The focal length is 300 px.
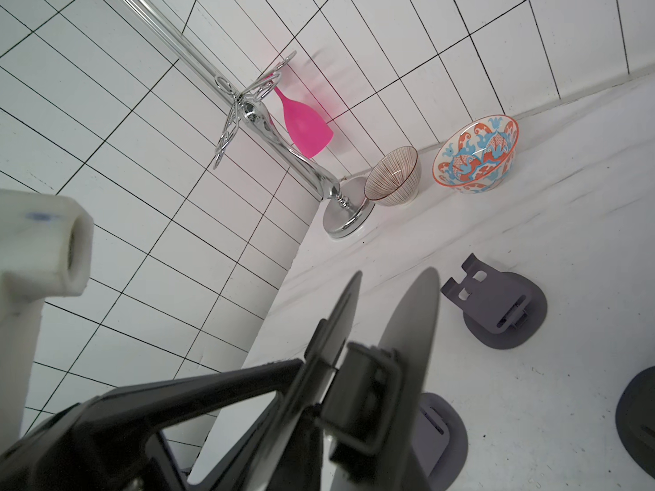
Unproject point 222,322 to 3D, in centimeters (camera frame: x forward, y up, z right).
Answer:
(71.7, -16.8, -24.1)

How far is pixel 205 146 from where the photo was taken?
732 millimetres

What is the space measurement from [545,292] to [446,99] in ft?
1.19

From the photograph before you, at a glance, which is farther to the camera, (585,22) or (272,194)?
(272,194)

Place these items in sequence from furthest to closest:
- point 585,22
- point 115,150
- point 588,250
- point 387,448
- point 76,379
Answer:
point 115,150 > point 76,379 > point 585,22 > point 588,250 > point 387,448

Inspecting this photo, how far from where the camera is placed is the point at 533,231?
34.4 centimetres

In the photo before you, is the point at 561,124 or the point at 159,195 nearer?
the point at 561,124

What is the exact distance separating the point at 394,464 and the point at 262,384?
7.5 centimetres

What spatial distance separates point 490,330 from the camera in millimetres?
302

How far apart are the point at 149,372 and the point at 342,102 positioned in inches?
25.38

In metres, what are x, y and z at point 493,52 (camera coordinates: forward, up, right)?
(0.432, 0.268, 0.249)

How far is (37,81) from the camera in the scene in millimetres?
563

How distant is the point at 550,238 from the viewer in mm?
326

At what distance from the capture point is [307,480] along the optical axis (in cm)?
7.1

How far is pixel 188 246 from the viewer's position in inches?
27.12

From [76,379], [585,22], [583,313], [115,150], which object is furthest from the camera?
[115,150]

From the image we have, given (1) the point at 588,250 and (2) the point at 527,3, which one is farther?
(2) the point at 527,3

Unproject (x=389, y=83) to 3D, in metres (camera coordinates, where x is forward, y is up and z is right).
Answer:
(0.552, 0.281, 0.116)

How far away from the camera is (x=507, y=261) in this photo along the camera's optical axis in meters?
0.35

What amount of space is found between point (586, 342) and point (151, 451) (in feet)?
1.08

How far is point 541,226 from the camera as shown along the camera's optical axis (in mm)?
339

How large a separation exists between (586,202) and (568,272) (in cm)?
8.6

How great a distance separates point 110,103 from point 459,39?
65.2 centimetres
